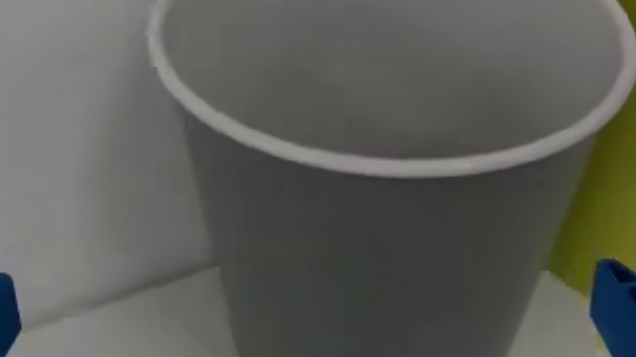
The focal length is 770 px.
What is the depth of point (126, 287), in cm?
48.7
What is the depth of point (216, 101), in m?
0.396
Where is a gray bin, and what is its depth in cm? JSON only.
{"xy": [381, 165], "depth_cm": 26.1}
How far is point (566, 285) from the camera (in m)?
0.505
